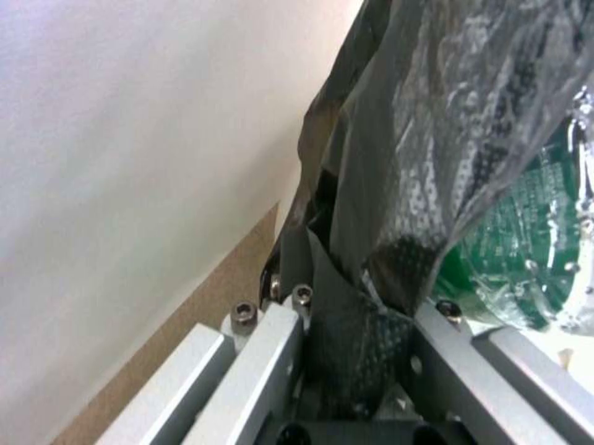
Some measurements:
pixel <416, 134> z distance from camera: 0.072 m
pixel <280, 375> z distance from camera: 0.078 m
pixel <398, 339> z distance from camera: 0.079 m
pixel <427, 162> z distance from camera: 0.069 m
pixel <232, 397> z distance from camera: 0.066 m
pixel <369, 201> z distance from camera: 0.080 m
